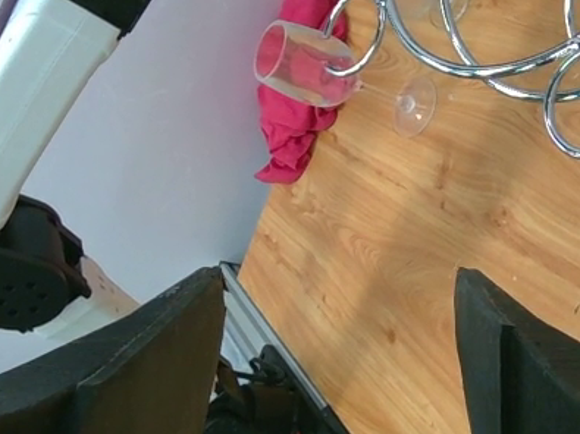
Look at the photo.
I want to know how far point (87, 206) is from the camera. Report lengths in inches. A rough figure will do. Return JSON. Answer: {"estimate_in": 35}
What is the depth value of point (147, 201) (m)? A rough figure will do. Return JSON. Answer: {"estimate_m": 0.91}
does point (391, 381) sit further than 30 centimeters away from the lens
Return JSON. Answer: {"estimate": true}
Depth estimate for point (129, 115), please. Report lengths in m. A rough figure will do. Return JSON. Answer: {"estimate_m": 0.85}
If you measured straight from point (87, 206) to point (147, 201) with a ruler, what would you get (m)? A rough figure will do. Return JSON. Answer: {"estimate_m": 0.08}
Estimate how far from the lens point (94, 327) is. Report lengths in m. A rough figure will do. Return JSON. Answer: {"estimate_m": 0.53}
